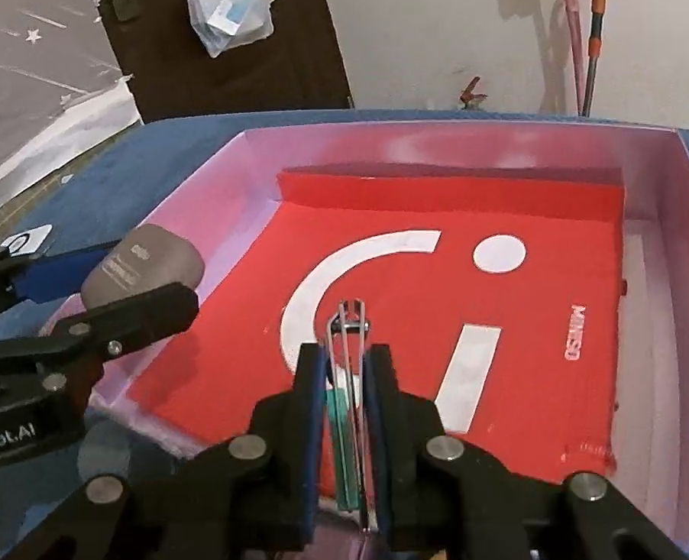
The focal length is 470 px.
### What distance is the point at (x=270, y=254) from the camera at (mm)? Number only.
333

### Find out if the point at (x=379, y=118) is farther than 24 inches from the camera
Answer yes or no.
No.

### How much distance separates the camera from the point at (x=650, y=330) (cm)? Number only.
20.6

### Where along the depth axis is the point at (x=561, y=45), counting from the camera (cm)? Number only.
108.6

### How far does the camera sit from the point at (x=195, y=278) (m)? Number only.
0.172

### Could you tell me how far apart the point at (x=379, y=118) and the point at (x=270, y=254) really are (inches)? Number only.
8.6

